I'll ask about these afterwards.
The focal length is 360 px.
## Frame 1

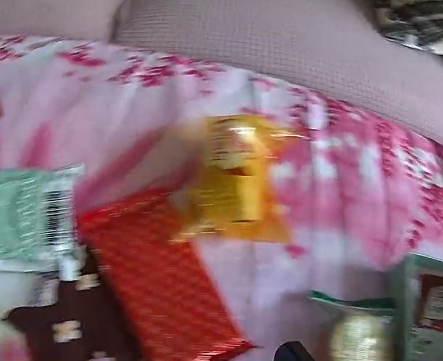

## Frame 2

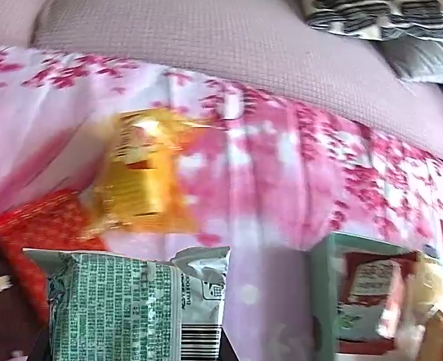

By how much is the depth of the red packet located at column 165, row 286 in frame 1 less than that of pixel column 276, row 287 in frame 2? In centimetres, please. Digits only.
4.4

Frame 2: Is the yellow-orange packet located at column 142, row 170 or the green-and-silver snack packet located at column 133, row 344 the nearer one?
green-and-silver snack packet

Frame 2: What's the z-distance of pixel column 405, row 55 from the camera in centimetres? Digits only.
50.5

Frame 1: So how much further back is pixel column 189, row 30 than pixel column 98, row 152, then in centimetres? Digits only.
14.5

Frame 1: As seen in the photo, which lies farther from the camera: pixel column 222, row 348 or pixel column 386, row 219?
pixel column 386, row 219

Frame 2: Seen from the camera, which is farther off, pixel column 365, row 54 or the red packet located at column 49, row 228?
pixel column 365, row 54

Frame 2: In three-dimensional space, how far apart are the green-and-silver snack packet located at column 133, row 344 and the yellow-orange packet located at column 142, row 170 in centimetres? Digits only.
12.0

